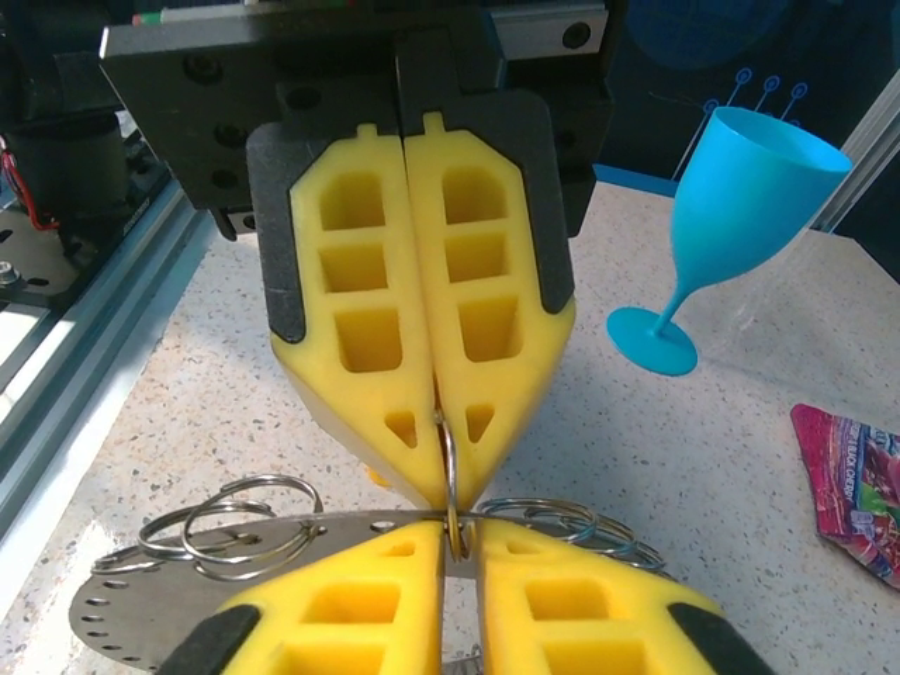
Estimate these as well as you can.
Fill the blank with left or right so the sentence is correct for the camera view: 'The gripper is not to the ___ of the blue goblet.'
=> right
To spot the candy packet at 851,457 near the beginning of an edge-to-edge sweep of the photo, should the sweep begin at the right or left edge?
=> right
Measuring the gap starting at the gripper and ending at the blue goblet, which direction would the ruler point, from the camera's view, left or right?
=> right
